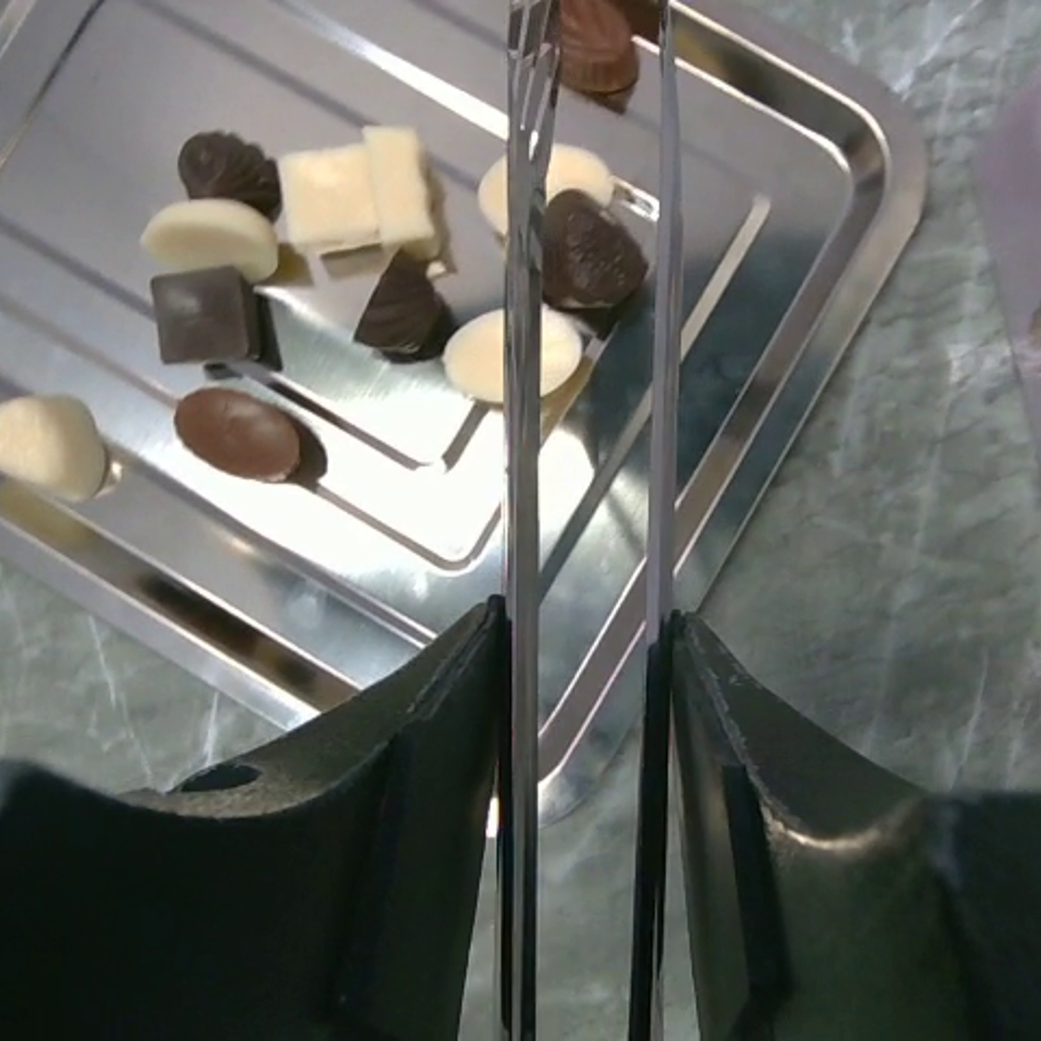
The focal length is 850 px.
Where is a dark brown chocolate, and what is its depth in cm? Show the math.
Location: (217, 163)
Opposite edges: (225, 198), (241, 139)
Size in pixels = √((241 - 225)² + (198 - 139)²) = 61 px
Actual size ≈ 1.9 cm
Depth = focal length · actual size / size in pixels = 850 · 1.9 / 61 = 26.5 cm
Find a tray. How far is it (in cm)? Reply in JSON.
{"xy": [289, 595], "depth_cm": 26.3}
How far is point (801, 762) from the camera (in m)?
0.082
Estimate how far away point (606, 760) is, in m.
0.254
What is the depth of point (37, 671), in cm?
26.4
